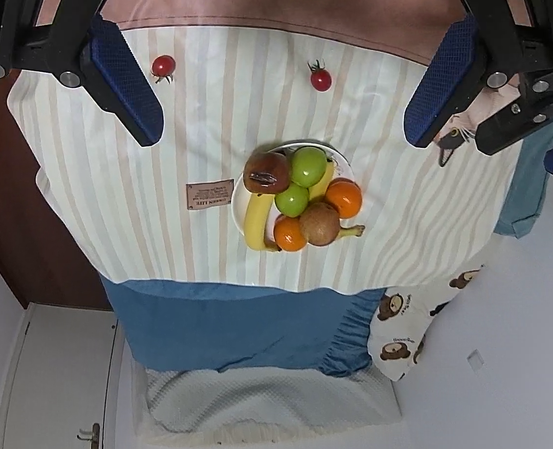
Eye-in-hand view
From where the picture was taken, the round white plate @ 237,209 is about 450mm away.
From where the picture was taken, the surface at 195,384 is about 1399mm away.
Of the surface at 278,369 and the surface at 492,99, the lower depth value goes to the surface at 492,99.
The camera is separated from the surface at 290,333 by 1294mm.
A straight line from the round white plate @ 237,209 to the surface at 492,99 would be 445mm long.
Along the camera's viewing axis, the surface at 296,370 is 1531mm out.
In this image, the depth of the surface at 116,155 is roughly 346mm.
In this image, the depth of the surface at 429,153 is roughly 413mm.
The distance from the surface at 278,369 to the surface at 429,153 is 1453mm.
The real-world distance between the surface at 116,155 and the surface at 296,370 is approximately 1516mm.
